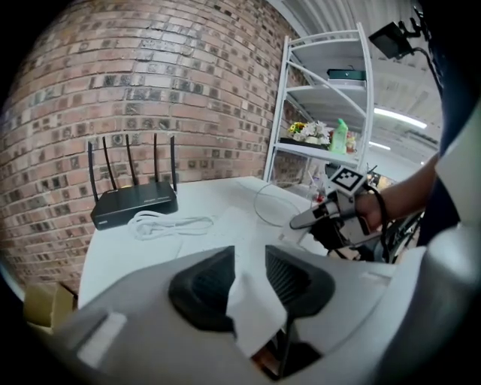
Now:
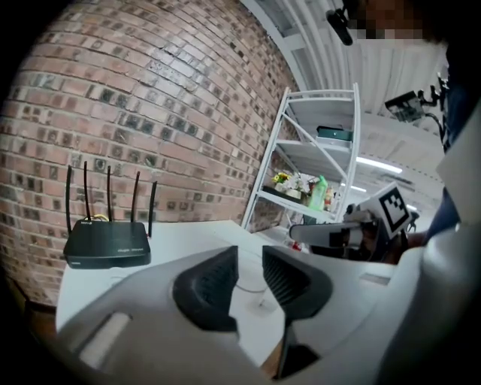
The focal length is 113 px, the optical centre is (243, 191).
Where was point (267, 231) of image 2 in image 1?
[290, 188]
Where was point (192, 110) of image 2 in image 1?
[193, 71]
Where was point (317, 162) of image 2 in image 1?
[333, 107]
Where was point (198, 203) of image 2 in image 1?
[217, 160]
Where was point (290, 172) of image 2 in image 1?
[306, 122]
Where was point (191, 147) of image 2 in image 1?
[200, 105]
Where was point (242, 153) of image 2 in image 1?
[252, 105]
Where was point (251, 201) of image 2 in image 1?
[269, 156]
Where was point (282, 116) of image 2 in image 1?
[288, 64]
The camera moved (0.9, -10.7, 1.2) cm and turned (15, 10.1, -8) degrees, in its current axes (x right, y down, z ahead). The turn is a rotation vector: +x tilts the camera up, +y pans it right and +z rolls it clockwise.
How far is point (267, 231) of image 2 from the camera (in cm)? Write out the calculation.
Same point in image 1: (290, 188)
Lens distortion: small
With the camera's turn undone = (290, 188) rotated by (-15, -10.1, 8) degrees = (267, 223)
Shift in y = 223 - 231 = -8 px, too small to triangulate
Depth by eye ~ 118.5 cm
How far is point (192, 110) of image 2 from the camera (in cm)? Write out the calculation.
Same point in image 1: (193, 71)
Lens distortion: too large to triangulate
Depth by eye ~ 41.1 cm
